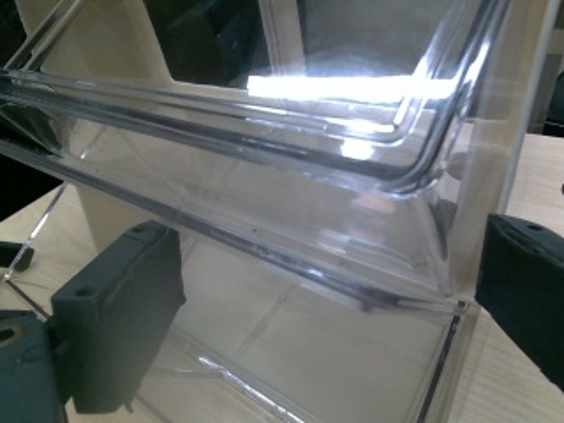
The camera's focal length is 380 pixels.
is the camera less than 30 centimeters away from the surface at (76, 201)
No
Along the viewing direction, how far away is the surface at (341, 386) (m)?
It's roughly 0.235 meters from the lens.
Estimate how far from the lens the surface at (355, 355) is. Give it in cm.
Roughly 24.8 centimeters.
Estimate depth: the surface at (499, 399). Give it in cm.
21.1 centimeters, roughly.
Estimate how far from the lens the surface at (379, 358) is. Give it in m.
Roughly 0.243 meters from the viewpoint.
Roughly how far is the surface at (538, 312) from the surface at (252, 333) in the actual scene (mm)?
~224 millimeters
